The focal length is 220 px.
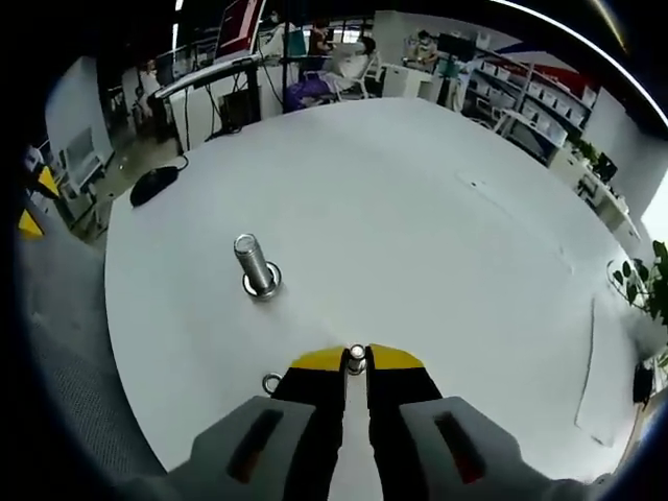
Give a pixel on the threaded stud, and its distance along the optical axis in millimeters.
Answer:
(256, 268), 152 millimeters

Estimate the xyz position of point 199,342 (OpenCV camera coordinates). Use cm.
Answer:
(-13.3, 8.5, 15.3)

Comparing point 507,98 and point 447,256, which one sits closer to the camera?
point 447,256

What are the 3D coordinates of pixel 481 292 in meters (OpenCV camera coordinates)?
(0.148, 0.048, 0.209)

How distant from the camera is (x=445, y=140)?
47.0 cm

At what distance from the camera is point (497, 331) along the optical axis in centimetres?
18.1

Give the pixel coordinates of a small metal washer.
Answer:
(357, 358)

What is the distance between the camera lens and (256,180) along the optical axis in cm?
30.0

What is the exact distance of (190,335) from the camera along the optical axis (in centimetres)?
15.5

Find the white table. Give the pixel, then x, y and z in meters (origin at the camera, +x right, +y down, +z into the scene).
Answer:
(418, 209), at (0.094, -0.053, 0.283)

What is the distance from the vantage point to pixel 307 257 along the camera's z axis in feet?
0.727

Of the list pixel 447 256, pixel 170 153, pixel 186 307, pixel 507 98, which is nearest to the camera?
pixel 186 307

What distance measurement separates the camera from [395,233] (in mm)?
252

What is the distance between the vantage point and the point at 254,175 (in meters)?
0.306

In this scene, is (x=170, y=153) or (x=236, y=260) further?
(x=170, y=153)

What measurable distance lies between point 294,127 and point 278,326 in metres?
0.430

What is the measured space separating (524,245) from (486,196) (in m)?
0.114

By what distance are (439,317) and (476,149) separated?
50.4 centimetres

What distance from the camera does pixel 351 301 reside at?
0.195m

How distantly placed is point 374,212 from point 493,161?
1.384 ft
